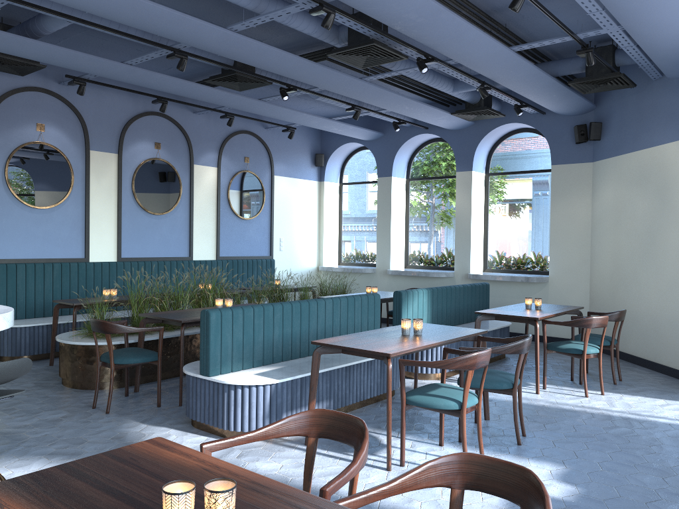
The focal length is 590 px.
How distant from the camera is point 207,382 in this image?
4.43 meters

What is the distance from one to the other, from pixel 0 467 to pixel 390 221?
7840 mm

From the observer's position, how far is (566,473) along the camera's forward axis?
380 centimetres

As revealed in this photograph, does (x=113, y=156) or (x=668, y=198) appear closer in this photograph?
(x=668, y=198)

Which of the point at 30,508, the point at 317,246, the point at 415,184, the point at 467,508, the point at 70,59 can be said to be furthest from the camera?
the point at 317,246

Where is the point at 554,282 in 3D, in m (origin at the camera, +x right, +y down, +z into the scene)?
(3.23, 0.41, 8.82)

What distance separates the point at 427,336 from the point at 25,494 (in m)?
3.30

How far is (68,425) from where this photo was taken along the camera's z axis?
15.2ft

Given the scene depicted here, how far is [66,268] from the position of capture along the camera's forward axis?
7.75m

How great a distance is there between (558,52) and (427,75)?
1.65m

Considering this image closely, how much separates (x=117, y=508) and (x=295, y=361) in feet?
11.4

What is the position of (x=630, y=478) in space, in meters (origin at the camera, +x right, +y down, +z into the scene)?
(1.85, 1.42, 3.73)

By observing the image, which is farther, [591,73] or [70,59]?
[591,73]

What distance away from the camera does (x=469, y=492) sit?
3.49 m

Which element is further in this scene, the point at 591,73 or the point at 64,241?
the point at 64,241

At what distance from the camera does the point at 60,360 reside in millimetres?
5881

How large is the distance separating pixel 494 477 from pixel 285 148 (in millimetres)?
9612

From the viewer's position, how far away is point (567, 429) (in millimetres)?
4699

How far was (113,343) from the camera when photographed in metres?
5.69

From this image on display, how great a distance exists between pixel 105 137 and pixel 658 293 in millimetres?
7451

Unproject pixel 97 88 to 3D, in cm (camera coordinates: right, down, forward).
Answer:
(-333, -229, 810)

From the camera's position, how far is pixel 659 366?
6.89 metres

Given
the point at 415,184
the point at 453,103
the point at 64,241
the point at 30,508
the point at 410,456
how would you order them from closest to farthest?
the point at 30,508 → the point at 410,456 → the point at 64,241 → the point at 453,103 → the point at 415,184
